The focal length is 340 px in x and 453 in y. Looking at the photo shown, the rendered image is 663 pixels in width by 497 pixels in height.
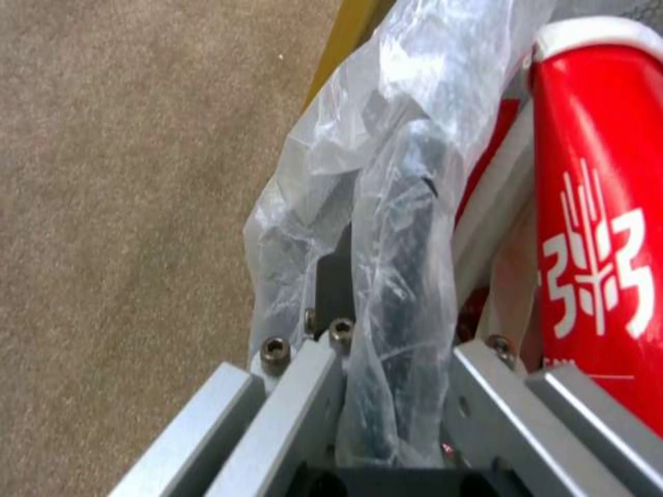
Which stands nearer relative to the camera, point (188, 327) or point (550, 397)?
point (550, 397)

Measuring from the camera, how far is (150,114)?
1.287 ft

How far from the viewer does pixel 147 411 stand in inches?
12.26

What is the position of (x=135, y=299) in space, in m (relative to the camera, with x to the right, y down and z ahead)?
(-0.192, 0.037, 0.332)

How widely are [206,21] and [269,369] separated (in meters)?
0.48

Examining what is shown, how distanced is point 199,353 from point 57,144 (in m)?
0.22

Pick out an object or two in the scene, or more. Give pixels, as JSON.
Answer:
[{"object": "cup", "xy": [600, 227]}]

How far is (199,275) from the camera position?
14.13 inches

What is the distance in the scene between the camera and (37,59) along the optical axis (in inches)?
14.24

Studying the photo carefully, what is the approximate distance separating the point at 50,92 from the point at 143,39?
0.12 metres

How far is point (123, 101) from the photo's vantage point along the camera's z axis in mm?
384

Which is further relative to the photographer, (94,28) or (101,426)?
(94,28)

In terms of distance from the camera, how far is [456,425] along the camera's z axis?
0.09 m

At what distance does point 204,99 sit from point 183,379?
256 millimetres

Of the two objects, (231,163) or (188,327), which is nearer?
(188,327)

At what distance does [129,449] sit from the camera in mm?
299

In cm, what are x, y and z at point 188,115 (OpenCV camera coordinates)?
(-17.3, -12.3, 40.9)

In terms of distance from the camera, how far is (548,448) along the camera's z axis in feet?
0.21
